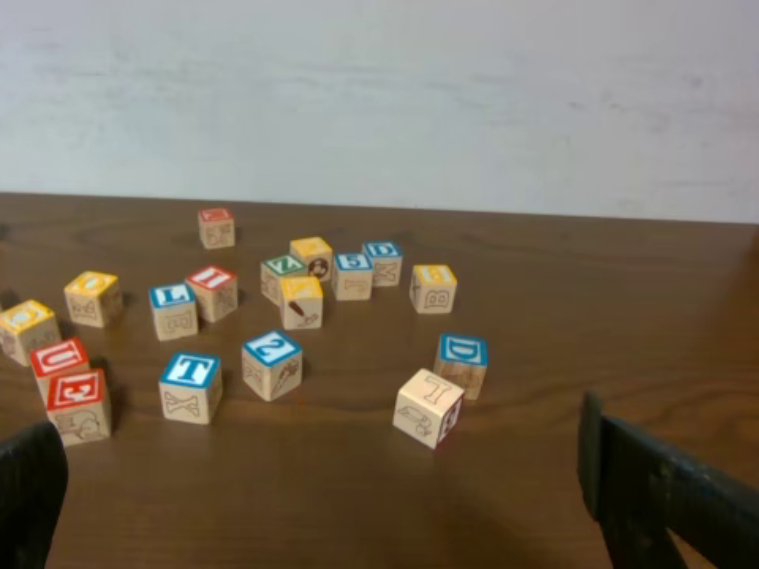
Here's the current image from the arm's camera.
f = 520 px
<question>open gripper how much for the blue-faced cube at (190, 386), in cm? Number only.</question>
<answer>3.8</answer>
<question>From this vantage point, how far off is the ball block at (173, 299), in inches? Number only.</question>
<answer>14.9</answer>
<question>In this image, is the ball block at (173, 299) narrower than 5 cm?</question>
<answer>yes</answer>
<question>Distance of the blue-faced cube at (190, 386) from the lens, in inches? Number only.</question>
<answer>11.9</answer>
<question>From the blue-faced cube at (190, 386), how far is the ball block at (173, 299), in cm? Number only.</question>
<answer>9.5</answer>
